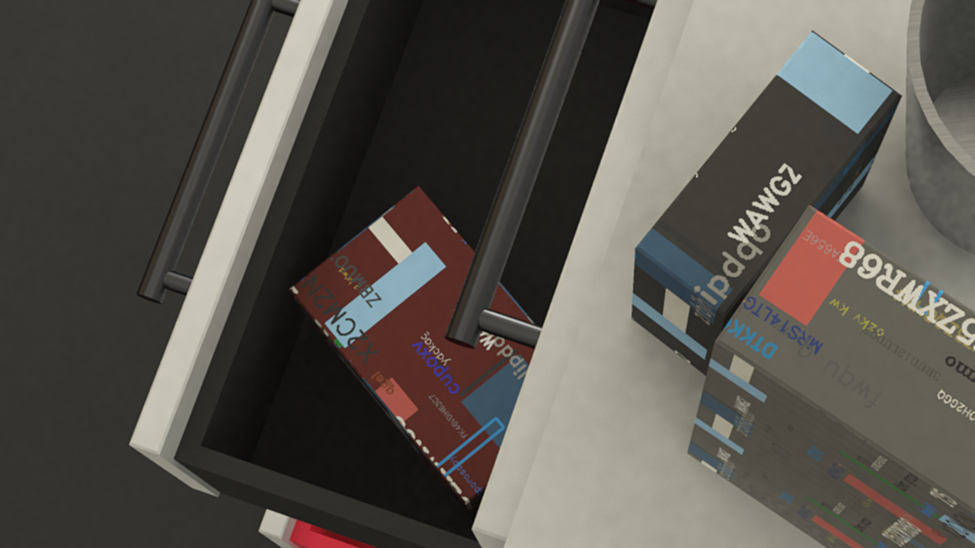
Which is the more faraway one, the box located at 759,195 or the spot at pixel 133,326? The spot at pixel 133,326
I'd like the distance from the camera to the spot at pixel 740,367. 476 millimeters
The spot at pixel 896,372 — depth? 465 millimeters
Is the spot at pixel 583,147 or the spot at pixel 194,120 the nearer one? The spot at pixel 583,147
